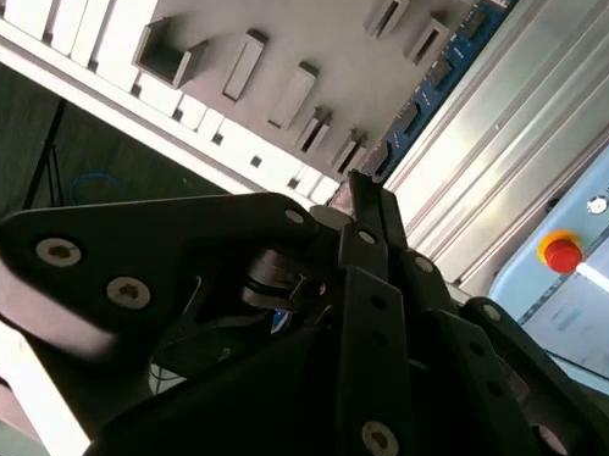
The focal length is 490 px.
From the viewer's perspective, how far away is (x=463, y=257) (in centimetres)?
47.6

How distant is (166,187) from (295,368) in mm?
1384

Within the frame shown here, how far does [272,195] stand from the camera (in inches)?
4.75

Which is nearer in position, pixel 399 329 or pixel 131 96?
pixel 399 329

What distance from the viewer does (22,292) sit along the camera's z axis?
0.071 metres

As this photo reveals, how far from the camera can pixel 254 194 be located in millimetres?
117

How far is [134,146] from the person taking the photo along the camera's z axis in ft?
4.415

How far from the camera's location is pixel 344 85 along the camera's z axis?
1.311ft

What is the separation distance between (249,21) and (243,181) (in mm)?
144

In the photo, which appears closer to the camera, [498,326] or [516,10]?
[498,326]

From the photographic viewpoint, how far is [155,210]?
0.096 metres

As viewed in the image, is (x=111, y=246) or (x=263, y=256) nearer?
(x=111, y=246)

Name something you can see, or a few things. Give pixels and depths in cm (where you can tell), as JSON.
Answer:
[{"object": "fixture", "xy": [310, 15], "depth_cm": 37.5}, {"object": "ram", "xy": [449, 64]}]

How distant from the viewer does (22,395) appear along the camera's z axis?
0.079m

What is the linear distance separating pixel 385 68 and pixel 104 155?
3.816ft

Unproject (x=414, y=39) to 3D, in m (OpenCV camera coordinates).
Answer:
(0.086, -0.147, 0.375)

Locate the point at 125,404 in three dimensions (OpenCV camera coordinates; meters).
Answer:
(-0.026, 0.026, 0.072)

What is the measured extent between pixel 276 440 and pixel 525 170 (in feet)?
1.365
